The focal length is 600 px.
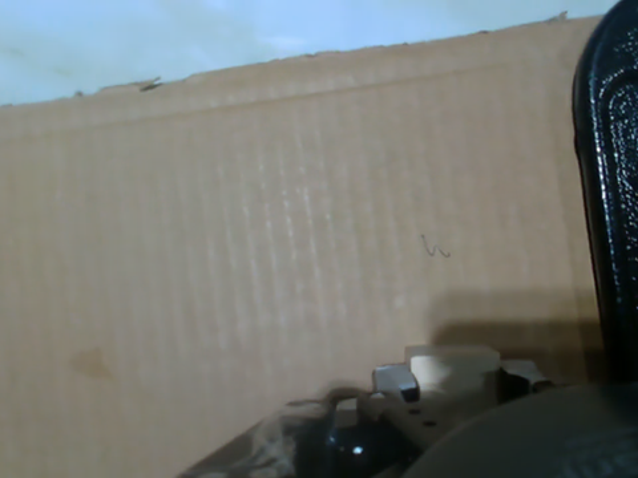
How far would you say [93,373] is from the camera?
0.235 metres

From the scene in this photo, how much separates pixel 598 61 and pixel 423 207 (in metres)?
0.082

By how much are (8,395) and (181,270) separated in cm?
8.1

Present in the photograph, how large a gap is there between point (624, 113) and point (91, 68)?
0.205 m

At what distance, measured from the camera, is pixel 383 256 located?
0.230m

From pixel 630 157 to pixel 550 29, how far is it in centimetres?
5.9

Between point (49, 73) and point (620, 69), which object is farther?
point (49, 73)

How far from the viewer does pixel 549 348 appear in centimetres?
22.3

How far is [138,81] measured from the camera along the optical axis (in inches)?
9.63

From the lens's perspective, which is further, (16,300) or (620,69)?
(16,300)

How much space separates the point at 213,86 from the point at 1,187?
91 millimetres

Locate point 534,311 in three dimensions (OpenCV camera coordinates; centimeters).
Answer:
(8.2, 2.7, 22.4)

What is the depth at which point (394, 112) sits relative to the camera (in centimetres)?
23.3

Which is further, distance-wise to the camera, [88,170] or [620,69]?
[88,170]

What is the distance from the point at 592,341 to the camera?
0.222m

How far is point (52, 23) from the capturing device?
0.249m

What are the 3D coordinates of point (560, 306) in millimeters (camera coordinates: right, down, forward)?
(91, 25, 224)

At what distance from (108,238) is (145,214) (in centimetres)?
1.7

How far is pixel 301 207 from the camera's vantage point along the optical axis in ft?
0.766

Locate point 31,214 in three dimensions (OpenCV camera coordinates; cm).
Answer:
(-11.2, -1.0, 24.1)

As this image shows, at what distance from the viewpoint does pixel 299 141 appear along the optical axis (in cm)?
23.5
